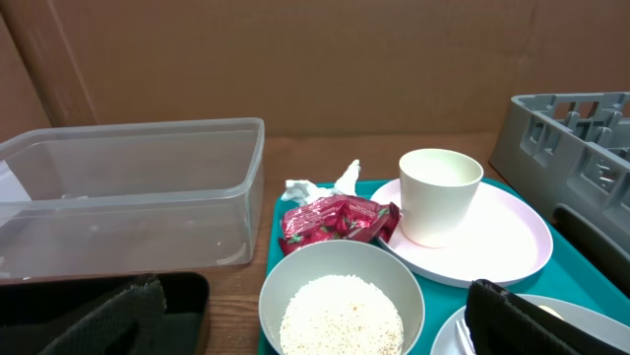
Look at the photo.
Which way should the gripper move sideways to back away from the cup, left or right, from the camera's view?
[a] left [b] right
[a] left
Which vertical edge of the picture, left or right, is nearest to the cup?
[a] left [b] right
[b] right
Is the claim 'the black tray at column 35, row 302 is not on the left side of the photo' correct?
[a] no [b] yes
[a] no
